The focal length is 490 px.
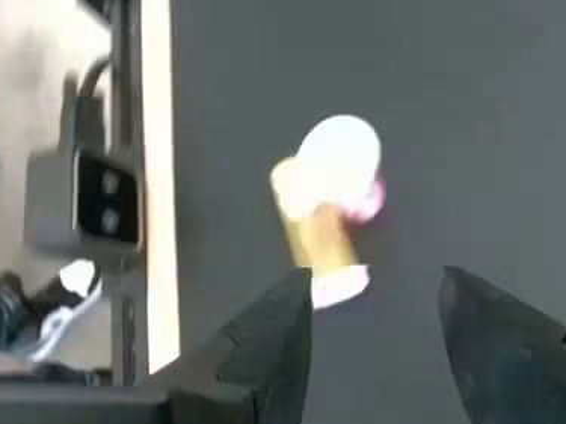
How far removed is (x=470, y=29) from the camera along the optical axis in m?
0.22

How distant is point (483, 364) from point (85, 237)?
173 mm

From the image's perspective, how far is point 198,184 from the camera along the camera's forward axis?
0.806 ft

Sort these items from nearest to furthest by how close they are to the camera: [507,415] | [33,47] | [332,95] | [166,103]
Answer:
1. [507,415]
2. [332,95]
3. [166,103]
4. [33,47]

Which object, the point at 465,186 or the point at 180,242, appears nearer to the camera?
the point at 465,186

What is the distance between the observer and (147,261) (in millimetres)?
244

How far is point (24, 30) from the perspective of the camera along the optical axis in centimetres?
142.0

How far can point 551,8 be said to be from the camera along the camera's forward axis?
0.702 feet

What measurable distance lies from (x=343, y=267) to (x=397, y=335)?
37mm

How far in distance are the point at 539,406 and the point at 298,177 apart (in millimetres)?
159

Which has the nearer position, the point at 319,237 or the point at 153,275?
the point at 319,237

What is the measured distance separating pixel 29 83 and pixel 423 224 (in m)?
1.42

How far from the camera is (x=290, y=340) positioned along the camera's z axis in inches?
3.00

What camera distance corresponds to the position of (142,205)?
0.25 meters

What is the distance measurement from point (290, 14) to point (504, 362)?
0.730 ft

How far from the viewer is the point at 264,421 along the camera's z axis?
0.06m

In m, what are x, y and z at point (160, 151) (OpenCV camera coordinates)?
(-0.062, -0.031, 0.256)

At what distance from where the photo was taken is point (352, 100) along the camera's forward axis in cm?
23.2

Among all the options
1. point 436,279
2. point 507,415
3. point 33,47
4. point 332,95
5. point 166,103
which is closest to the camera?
point 507,415

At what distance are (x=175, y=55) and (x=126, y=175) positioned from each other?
7.5cm

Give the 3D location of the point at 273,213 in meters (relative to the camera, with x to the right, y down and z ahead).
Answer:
(-0.004, 0.001, 0.231)

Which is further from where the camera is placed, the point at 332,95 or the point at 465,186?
the point at 332,95

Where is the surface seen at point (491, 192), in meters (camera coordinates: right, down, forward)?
(0.091, -0.009, 0.204)
